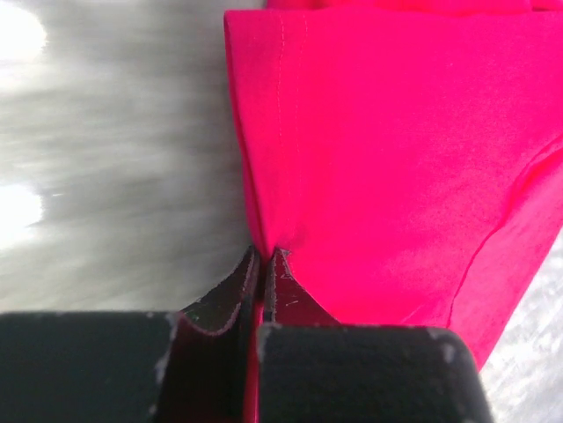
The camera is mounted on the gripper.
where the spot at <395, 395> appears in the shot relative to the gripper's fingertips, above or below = below
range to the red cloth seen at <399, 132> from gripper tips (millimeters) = 81
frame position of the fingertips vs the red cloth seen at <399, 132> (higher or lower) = lower
